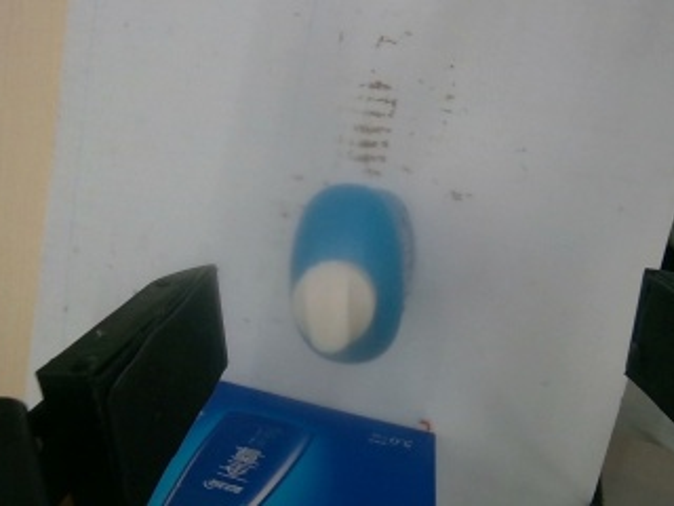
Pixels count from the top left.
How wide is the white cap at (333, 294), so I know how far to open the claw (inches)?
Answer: 1.3in or so.
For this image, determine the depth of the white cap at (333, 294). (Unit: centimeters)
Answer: I'd estimate 17.7cm.
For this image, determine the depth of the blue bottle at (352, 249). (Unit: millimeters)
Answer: The blue bottle at (352, 249) sits about 193mm away.
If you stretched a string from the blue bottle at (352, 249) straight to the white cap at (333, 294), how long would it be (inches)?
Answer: approx 0.9in
